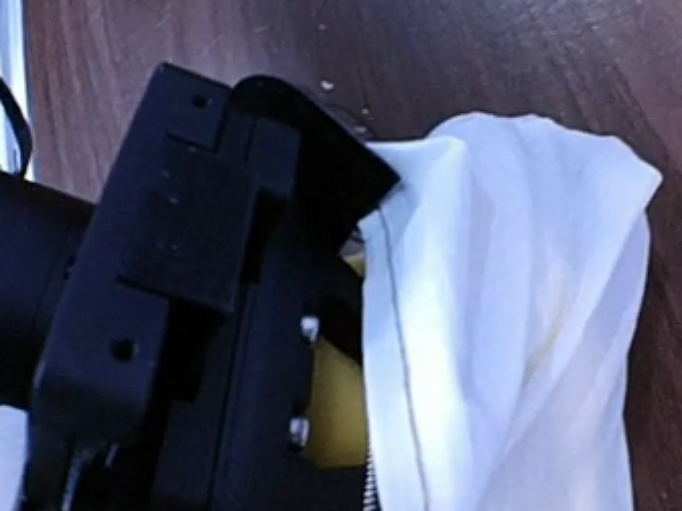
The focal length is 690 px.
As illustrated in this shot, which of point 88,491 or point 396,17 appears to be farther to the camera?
point 396,17

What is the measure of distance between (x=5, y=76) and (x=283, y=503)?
310 mm

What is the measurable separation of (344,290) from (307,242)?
0.48 inches

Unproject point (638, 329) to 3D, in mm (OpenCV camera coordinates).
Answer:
(93, 25, 202)

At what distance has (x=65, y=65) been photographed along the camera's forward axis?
308 mm

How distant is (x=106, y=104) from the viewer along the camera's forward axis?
29.4cm

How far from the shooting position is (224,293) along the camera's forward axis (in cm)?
9.1

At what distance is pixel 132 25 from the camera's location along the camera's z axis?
292 millimetres

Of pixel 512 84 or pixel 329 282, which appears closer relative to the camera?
pixel 329 282

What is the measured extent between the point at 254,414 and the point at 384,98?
16.1cm

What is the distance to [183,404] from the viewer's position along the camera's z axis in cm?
10.1

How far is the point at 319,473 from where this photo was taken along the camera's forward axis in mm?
109

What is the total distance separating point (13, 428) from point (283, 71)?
193mm

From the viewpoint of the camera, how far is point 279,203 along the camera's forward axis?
0.11 m

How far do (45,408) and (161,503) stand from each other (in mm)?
27

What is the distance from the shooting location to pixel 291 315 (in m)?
0.12

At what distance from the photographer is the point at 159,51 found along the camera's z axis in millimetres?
284

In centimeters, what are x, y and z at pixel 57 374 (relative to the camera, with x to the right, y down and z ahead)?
(-3.2, 1.4, 7.4)

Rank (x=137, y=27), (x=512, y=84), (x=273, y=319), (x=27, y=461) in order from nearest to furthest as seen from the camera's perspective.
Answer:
(x=27, y=461) < (x=273, y=319) < (x=512, y=84) < (x=137, y=27)

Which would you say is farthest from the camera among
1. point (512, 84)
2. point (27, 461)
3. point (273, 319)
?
point (512, 84)

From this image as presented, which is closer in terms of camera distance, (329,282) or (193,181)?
(193,181)

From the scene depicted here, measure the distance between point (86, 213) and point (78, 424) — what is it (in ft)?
0.15

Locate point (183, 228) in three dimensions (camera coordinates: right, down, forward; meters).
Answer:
(-0.021, -0.004, 0.092)
